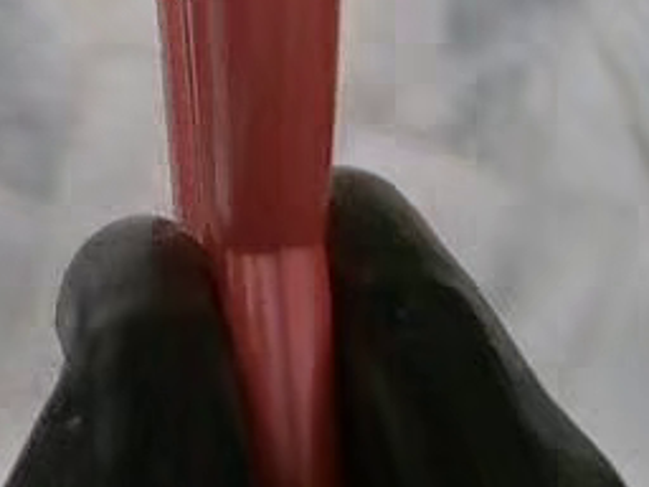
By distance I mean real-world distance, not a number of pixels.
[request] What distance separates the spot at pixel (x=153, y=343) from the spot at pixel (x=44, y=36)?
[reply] Approximately 73.5 cm.
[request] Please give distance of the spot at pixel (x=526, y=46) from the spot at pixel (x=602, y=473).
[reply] Approximately 83.0 cm.
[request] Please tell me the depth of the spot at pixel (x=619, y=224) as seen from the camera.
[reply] Approximately 85.7 cm.
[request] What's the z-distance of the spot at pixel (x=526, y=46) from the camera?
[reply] Approximately 86.5 cm.
